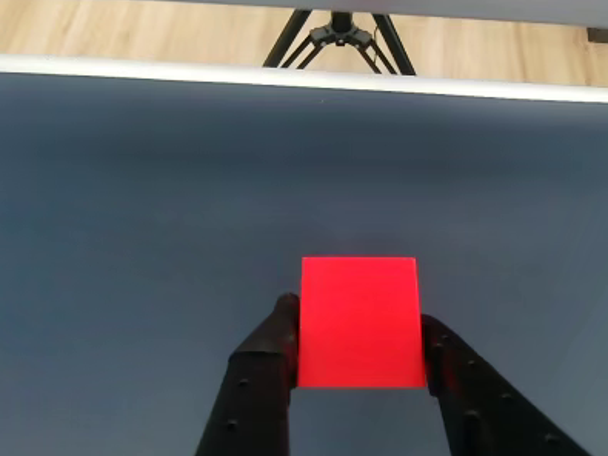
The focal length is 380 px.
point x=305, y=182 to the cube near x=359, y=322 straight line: 0.070 m.
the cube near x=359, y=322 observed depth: 0.119 m.
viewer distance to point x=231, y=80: 0.171 m.
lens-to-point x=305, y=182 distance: 0.167 m.
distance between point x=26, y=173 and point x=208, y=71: 0.090 m.
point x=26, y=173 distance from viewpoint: 0.176 m.
